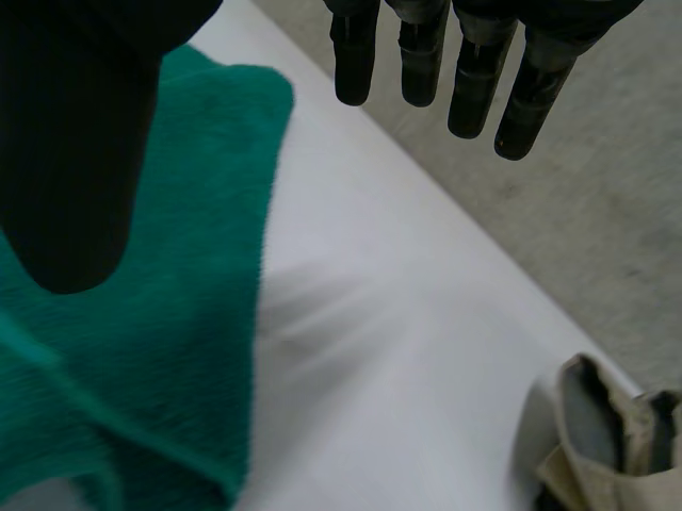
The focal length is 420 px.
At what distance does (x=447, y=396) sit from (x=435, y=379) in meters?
0.01

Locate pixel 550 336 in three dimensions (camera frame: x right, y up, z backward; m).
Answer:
(0.267, -0.107, -0.524)

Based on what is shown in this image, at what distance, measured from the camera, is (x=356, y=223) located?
1.384ft

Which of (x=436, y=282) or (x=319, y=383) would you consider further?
(x=436, y=282)

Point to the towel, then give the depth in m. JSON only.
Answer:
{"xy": [160, 319], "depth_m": 0.218}

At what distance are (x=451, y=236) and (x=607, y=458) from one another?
1.097 ft

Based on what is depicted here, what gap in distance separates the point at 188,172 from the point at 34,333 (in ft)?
0.52

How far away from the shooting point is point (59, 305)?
19.3 centimetres

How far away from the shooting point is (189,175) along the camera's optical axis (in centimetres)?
30.6

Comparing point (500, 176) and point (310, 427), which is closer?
point (310, 427)

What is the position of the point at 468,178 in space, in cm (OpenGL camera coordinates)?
(21.1, 11.9, -67.6)

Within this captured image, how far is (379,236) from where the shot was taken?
432mm

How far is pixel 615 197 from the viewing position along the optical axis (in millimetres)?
571

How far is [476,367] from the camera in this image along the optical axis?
1.195ft

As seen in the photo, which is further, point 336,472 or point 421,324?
point 421,324

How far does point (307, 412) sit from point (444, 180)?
1.792ft

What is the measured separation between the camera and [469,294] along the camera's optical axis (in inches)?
18.21

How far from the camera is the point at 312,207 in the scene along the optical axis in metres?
0.39
